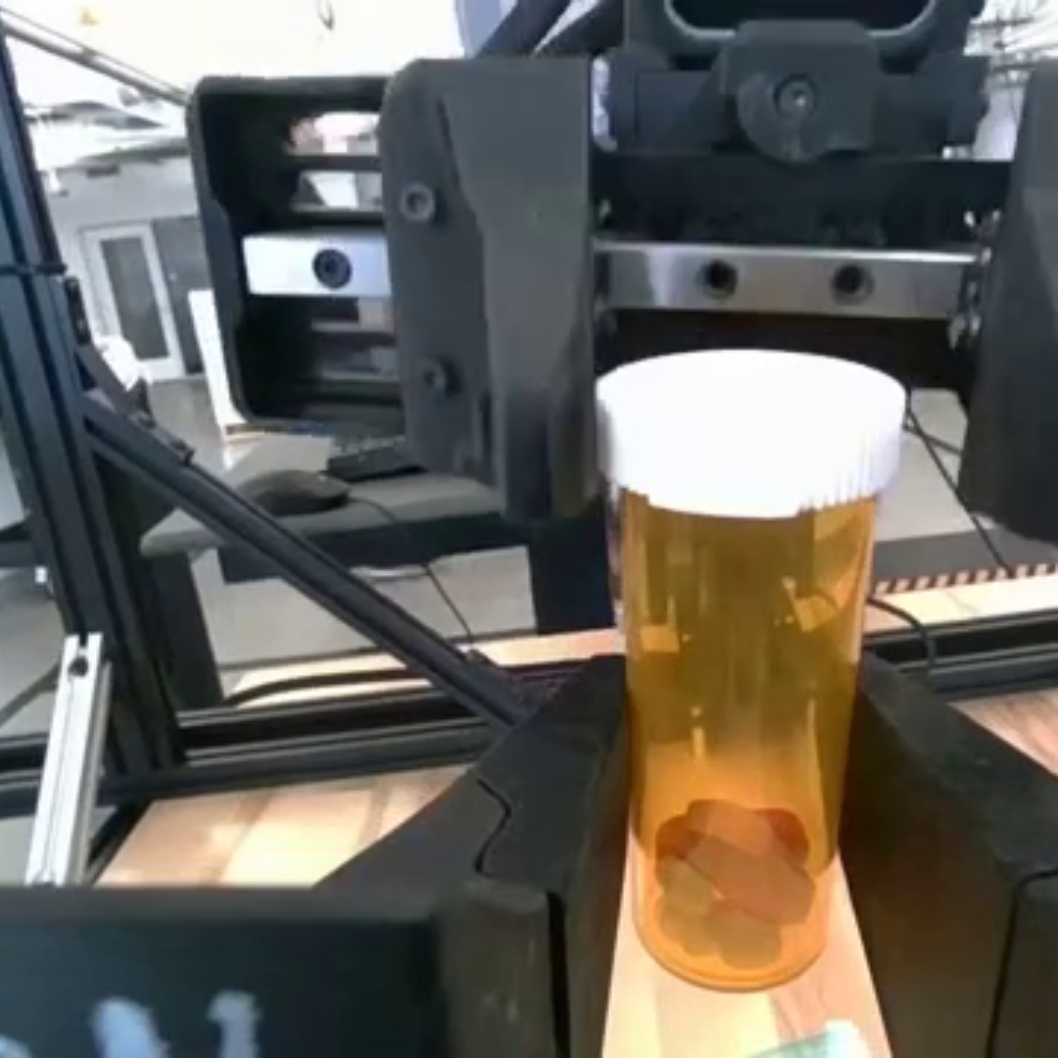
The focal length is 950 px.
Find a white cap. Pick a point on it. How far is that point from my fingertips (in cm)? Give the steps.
Where the fingertips would meet: pixel (720, 696), depth ≈ 10.9 cm
White cap: pixel (745, 430), depth ≈ 7.7 cm
Ahead = object depth − fingertip depth = 7.7 − 10.9 = -3.2 cm
Right of the fingertips ≈ -0.1 cm
Down from the fingertips ≈ -2.7 cm
Straight-line distance = √(ahead² + right² + down²) = √((-3.2)² + (-0.1)² + (-2.7)²) = 4.2 cm
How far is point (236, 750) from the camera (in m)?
0.570
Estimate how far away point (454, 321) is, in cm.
13.3
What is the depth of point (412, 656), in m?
0.553
